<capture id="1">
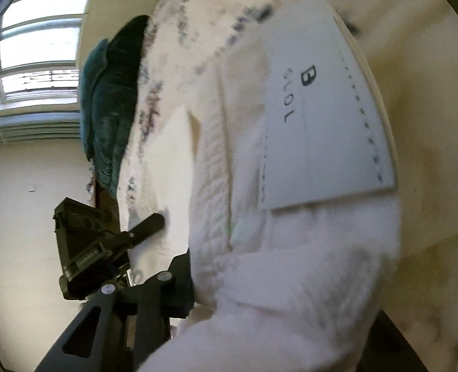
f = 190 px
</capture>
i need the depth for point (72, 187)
Around 168.2 centimetres.
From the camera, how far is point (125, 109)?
Around 71.6 centimetres.
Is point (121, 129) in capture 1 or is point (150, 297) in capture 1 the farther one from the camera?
Point (121, 129) in capture 1.
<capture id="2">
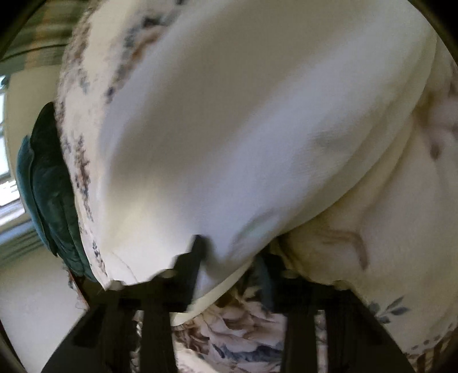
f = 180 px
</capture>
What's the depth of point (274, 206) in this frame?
Around 8.5 centimetres.
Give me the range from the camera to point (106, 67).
Around 21.1 centimetres.
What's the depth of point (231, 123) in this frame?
Around 9.6 centimetres.
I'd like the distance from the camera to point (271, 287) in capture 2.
Around 6.4 centimetres.
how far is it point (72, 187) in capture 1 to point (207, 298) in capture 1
Around 241.9 centimetres.
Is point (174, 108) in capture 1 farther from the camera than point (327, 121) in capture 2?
Yep.
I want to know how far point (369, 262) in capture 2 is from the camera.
Around 8.6 centimetres.
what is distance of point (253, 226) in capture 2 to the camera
Around 9.2 centimetres.
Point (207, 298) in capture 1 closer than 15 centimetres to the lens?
Yep.
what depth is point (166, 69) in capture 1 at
Around 34.6 centimetres.
